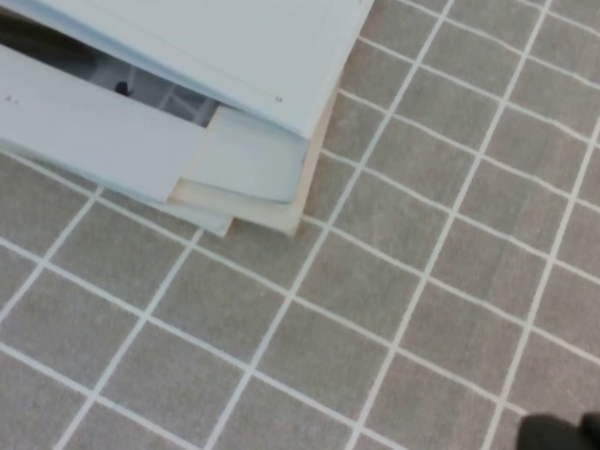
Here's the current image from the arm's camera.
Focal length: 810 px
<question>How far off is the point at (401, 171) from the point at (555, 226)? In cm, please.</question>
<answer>I get 7.5 cm.</answer>
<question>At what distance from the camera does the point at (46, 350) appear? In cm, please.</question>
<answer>The point at (46, 350) sits about 31.2 cm away.</answer>
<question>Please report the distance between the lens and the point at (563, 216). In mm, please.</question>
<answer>Around 393 mm.</answer>
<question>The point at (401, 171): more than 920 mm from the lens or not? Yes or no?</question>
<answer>No.</answer>
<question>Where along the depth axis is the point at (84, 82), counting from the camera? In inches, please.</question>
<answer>That's 14.5 in.</answer>
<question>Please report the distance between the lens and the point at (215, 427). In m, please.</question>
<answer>Estimated at 0.309 m.</answer>
